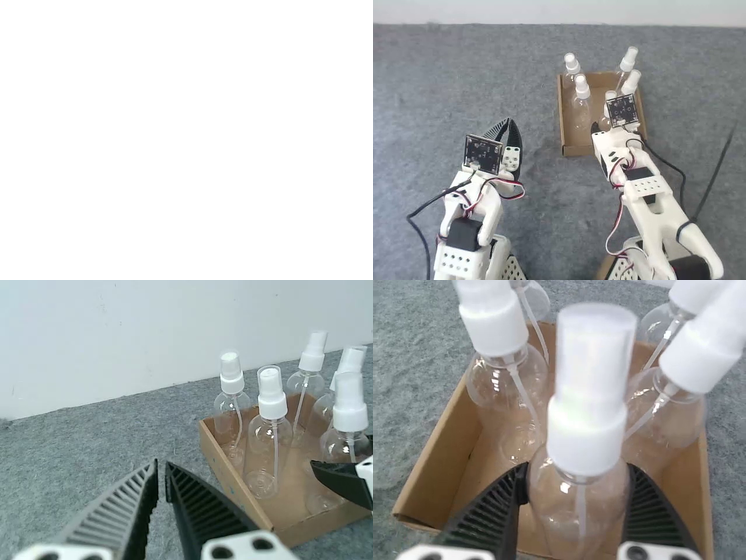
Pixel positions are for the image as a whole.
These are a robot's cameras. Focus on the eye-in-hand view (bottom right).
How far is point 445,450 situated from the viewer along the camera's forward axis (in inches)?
7.61

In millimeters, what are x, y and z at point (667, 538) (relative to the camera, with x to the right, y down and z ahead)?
(32, 37, 83)

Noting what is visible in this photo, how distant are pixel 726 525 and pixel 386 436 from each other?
315 mm

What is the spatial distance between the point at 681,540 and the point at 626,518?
0.018m

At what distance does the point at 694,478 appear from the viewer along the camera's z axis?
0.196m

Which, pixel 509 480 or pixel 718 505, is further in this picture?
pixel 718 505

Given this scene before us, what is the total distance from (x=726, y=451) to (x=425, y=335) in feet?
1.209

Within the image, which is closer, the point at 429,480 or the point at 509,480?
the point at 509,480

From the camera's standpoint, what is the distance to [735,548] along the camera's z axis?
212mm

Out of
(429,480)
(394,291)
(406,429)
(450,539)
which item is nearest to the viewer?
(450,539)

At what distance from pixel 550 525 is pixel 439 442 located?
0.114 meters

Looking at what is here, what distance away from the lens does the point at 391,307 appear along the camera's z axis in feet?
1.172

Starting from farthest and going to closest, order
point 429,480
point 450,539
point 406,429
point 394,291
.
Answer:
point 394,291, point 406,429, point 429,480, point 450,539

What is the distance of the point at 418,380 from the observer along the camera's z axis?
29.3cm

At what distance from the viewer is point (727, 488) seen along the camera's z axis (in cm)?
23.9

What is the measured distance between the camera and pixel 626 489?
0.109 m

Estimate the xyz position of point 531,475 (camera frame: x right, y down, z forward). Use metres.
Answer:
(-0.014, 0.023, 0.110)

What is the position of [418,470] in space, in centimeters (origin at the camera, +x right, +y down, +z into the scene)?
(-9.2, 3.2, 16.6)

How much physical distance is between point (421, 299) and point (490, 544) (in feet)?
1.296

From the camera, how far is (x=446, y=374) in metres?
0.301

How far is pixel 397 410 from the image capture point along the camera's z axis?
26.8 centimetres

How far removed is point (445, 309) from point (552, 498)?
35.1cm

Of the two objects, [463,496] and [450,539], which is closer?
[450,539]
